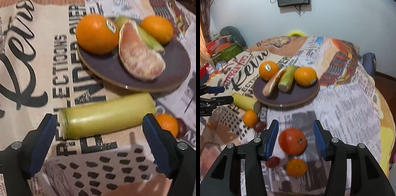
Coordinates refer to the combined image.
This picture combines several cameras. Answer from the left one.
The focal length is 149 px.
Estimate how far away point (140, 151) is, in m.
0.153
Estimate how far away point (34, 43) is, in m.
0.248
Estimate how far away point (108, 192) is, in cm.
12.2
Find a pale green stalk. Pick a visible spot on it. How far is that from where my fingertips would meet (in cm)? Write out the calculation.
Where the fingertips would meet: pixel (100, 116), depth ≈ 13.1 cm
Pale green stalk: pixel (107, 115), depth ≈ 15.4 cm
Ahead = object depth − fingertip depth = 15.4 − 13.1 = 2.3 cm
Right of the fingertips ≈ 0.8 cm
Down from the fingertips ≈ 0.5 cm
Distance = √(ahead² + right² + down²) = √(2.3² + 0.8² + 0.5²) = 2.5 cm
